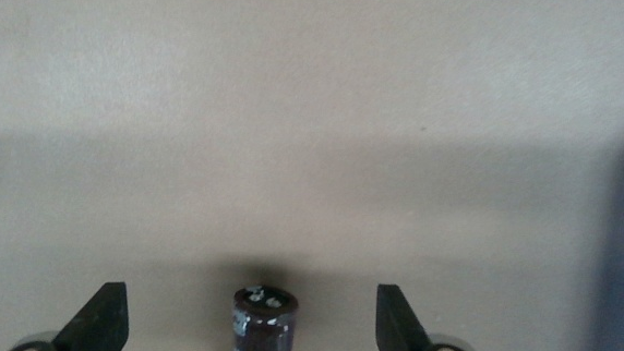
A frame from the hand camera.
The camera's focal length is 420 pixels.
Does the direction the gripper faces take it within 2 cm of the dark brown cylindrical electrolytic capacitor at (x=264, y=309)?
yes
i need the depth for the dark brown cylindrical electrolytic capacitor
18.1 cm
